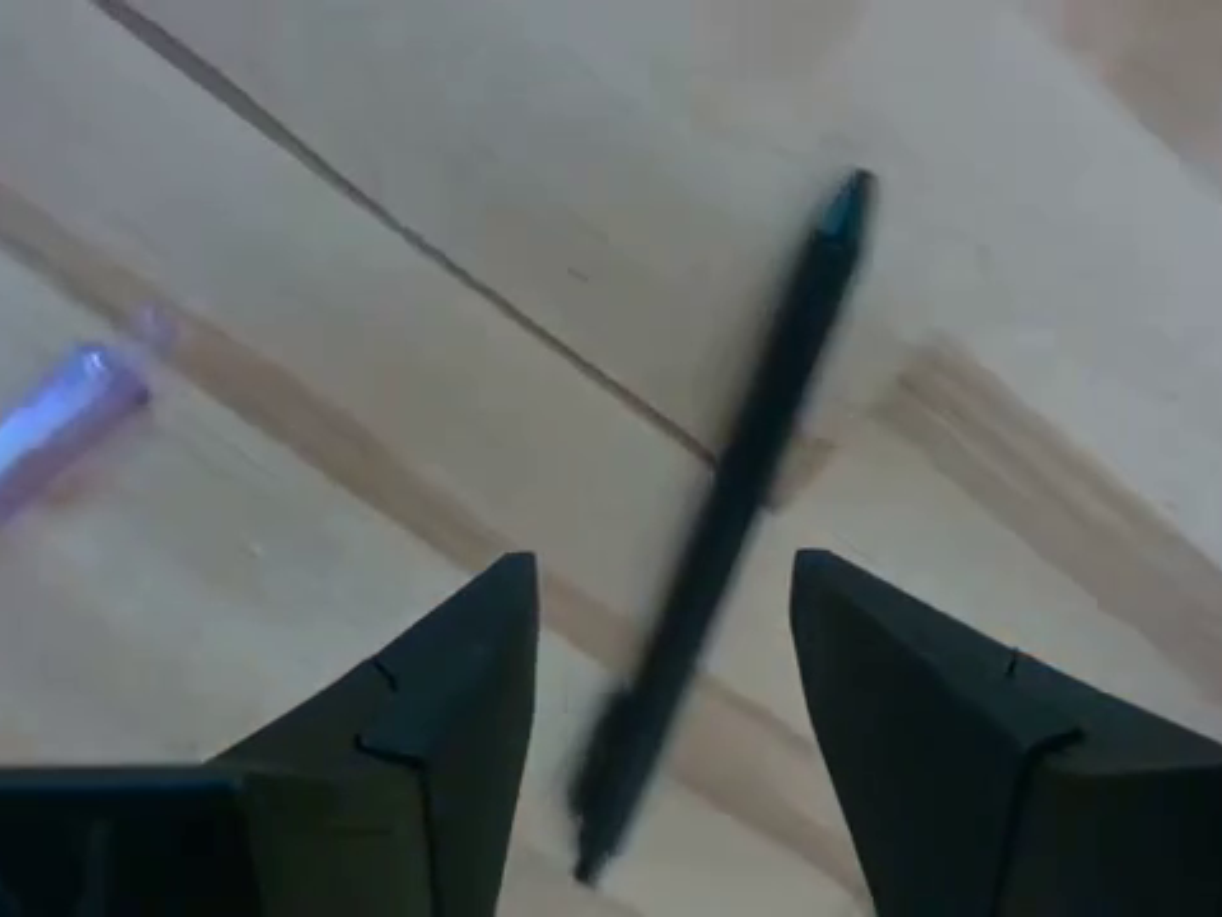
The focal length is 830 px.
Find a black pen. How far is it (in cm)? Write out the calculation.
Position in the image: (724, 513)
Edges: (573, 868), (867, 174)
Size in the image = √((867 - 573)² + (868 - 174)²) = 754 px
Real size ≈ 14.7 cm
Distance = focal length · real size / size in the image = 830 · 14.7 / 754 = 16.2 cm
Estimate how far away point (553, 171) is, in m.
0.135
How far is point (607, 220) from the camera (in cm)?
13.7
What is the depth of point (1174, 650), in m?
0.159
